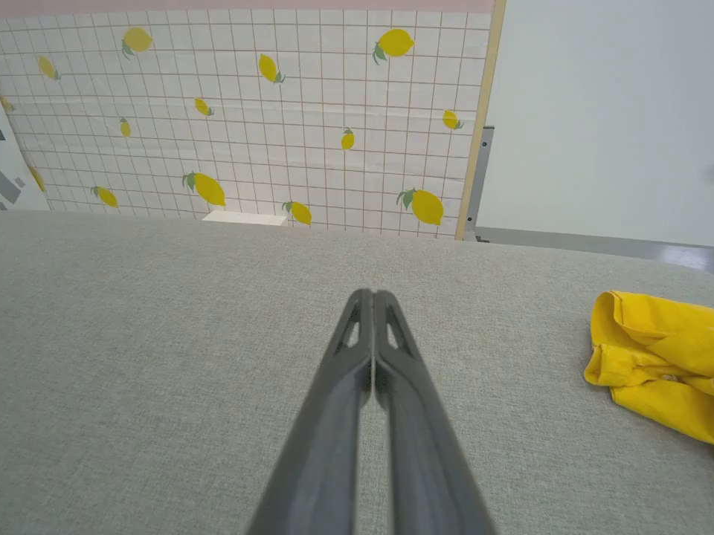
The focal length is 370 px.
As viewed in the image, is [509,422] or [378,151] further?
[378,151]

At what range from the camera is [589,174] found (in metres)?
0.98

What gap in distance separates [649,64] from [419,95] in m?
0.56

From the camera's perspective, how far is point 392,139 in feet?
2.77

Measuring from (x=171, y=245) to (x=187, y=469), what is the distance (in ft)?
0.89

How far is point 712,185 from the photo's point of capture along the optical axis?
933mm

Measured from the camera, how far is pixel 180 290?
329mm

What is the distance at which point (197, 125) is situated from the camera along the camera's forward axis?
0.91m

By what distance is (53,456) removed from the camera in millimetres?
202

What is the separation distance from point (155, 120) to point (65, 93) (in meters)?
0.25

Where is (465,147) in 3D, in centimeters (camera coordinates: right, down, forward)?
(24.4, -26.9, 82.3)

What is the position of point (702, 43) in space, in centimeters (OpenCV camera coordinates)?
(77.9, -50.7, 78.4)

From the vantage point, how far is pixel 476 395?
0.24m

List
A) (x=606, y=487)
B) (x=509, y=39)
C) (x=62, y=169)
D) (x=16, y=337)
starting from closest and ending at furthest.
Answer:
(x=606, y=487)
(x=16, y=337)
(x=509, y=39)
(x=62, y=169)

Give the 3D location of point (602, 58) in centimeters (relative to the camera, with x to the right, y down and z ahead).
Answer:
(57.4, -48.9, 83.6)

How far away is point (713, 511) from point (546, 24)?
968 millimetres

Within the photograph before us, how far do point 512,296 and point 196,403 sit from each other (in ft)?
0.89

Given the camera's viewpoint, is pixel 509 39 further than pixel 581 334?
Yes

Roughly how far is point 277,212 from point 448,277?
723mm

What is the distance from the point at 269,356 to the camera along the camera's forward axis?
0.865ft

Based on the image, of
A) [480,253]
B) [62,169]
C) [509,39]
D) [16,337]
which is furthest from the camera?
[62,169]

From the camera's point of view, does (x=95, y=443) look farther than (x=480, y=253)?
No

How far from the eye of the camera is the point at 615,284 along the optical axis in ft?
1.19
